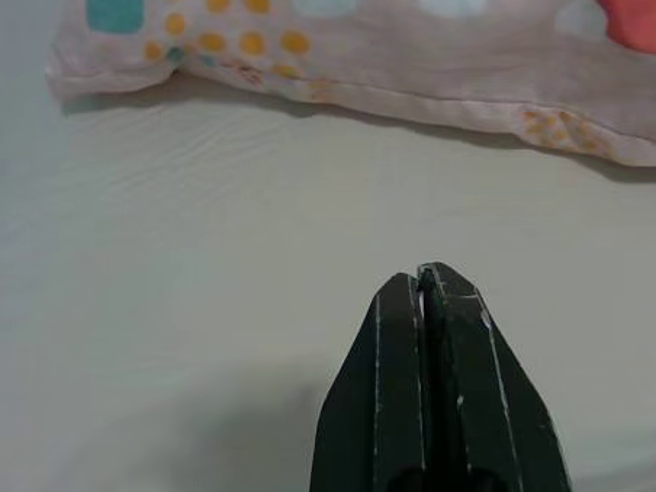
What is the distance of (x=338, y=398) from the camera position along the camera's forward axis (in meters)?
0.08

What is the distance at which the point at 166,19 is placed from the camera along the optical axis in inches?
13.40

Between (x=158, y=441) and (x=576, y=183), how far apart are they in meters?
0.27

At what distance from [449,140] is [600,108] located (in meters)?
0.09

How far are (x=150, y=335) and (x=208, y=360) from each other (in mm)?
42

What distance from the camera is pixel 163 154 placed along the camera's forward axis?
1.341ft

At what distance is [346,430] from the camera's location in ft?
0.24

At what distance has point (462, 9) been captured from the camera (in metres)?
0.27

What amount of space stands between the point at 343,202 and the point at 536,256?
0.383ft

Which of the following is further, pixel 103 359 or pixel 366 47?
pixel 103 359

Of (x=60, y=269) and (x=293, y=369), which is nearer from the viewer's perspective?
(x=293, y=369)

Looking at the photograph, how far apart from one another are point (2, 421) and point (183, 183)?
17.6 centimetres

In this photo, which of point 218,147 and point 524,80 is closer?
point 524,80

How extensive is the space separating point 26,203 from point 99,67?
0.12 m

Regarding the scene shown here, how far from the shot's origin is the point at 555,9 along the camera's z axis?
25.4 cm

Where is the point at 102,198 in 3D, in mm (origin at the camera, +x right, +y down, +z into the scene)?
(-153, -33, 412)

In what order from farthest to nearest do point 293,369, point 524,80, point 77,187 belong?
point 77,187 → point 293,369 → point 524,80

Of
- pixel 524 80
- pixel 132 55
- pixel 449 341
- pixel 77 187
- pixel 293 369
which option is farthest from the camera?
pixel 77 187

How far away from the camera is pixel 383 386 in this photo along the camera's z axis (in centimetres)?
7.5

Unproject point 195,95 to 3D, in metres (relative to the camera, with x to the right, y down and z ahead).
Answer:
(-0.093, -0.106, 0.416)

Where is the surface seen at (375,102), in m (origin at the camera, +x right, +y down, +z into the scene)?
(0.028, -0.084, 0.338)

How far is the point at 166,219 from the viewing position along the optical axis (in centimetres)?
38.9

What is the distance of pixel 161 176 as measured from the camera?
1.320ft
